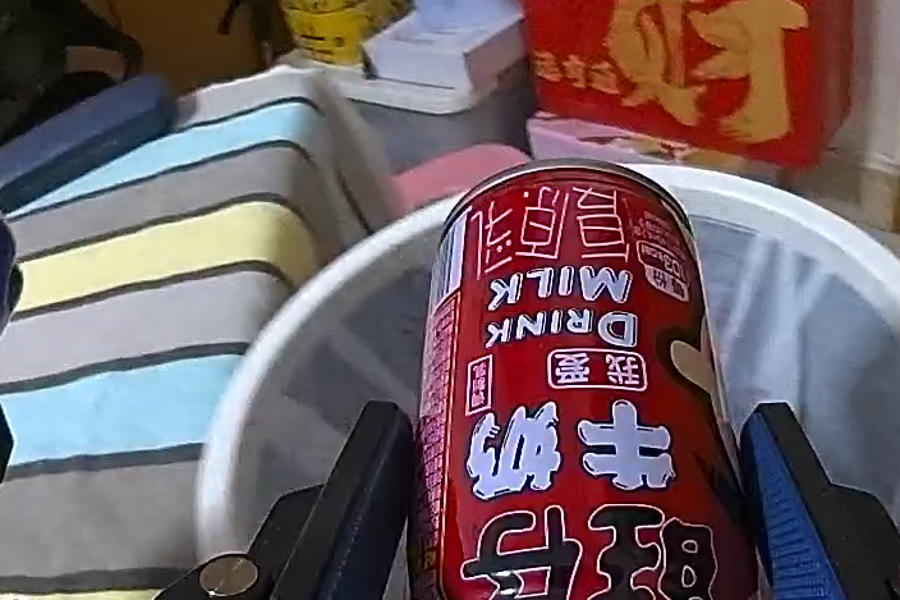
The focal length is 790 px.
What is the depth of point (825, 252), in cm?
26.4
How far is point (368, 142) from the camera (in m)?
0.495
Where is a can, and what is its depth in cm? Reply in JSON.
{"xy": [583, 560], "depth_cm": 8.2}
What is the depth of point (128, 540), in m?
0.206
